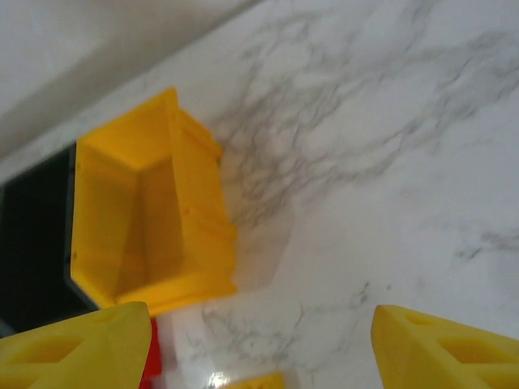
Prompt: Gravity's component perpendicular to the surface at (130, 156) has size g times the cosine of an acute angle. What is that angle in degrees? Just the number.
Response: 87

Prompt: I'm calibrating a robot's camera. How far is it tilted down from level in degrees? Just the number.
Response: 58

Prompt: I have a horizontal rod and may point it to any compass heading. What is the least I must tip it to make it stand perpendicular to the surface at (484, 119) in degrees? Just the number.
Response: 90

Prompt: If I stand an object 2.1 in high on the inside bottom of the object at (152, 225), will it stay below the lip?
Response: yes

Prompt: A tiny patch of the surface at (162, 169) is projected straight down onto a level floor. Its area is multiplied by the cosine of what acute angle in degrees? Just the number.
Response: 3

